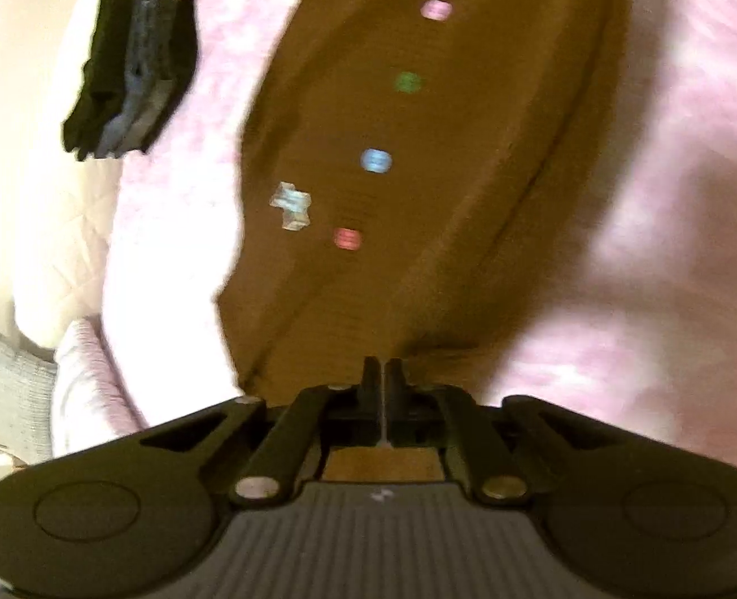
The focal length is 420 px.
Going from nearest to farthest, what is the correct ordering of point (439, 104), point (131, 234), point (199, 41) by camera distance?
point (439, 104) → point (199, 41) → point (131, 234)

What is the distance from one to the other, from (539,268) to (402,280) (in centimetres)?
9.2

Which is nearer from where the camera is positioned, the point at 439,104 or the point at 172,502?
the point at 172,502

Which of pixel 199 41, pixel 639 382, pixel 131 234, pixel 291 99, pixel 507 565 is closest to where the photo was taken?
pixel 507 565

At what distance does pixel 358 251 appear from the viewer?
1.028ft

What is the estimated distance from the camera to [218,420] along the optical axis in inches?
3.54

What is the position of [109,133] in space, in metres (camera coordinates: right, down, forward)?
(-0.509, -0.311, 0.670)

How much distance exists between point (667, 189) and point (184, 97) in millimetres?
732

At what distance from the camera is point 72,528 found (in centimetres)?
4.7

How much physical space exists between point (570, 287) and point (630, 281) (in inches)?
1.32

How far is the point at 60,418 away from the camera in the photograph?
81.8 centimetres

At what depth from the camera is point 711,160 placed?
0.147 meters

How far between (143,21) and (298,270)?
0.660 meters

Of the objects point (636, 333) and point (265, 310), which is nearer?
point (636, 333)

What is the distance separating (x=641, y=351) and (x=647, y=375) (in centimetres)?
1.3

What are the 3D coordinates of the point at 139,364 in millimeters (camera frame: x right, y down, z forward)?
(-457, 134, 756)

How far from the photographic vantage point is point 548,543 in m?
0.050

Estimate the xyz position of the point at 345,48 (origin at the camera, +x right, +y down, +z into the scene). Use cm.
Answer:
(-2.1, -21.2, 31.7)

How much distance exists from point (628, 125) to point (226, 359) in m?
0.446

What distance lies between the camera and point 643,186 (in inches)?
6.88

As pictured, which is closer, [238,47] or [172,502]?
[172,502]

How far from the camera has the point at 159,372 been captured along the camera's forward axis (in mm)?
662

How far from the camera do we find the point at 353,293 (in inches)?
12.50
